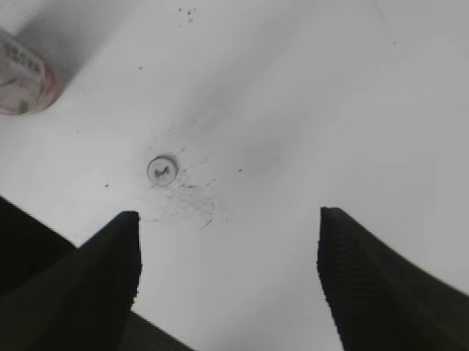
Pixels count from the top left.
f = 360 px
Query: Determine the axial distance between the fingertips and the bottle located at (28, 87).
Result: 18.6 cm
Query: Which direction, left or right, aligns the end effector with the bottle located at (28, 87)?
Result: left
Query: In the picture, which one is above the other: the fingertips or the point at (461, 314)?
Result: the fingertips
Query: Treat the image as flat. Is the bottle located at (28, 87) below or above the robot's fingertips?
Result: above
